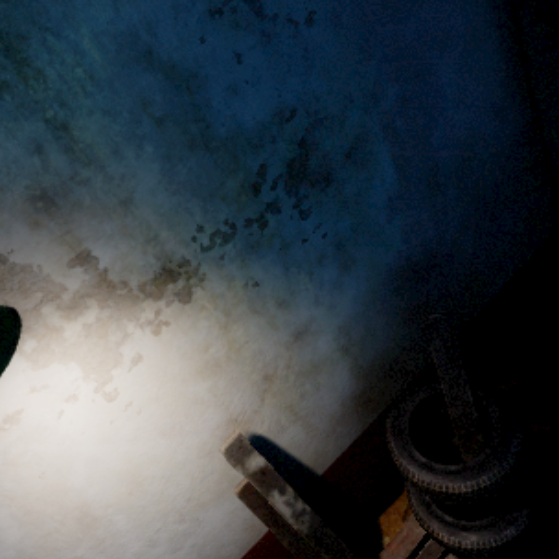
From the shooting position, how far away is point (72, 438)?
259 cm

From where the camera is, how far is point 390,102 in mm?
2935

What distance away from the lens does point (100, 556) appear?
117 inches

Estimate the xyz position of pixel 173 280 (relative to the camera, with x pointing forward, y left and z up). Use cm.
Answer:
(259, 48, 0)

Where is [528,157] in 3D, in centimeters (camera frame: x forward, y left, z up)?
(376, -149, 76)

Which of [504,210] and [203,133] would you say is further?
[504,210]

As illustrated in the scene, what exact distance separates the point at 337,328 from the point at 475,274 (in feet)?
3.64

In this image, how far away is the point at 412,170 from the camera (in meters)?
3.21

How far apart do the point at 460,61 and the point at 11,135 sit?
2281 millimetres

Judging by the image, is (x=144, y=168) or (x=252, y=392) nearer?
(x=144, y=168)

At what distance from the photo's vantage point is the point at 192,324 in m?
2.74

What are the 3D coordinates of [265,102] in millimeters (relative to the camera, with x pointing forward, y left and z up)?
(2513, 66, 774)

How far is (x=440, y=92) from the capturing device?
3110 millimetres

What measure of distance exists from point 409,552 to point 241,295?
87.3 inches

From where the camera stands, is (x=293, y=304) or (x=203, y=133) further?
(x=293, y=304)

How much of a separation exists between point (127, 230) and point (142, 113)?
0.48m

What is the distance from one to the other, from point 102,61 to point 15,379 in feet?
4.30

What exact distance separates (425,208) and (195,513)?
2.10m

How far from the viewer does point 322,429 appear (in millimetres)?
3609

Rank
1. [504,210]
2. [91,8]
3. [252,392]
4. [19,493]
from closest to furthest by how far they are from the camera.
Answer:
[91,8] < [19,493] < [252,392] < [504,210]

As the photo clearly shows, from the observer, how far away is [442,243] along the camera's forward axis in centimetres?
359

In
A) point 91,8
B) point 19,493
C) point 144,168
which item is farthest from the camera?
point 19,493

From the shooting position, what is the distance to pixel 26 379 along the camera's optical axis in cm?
235
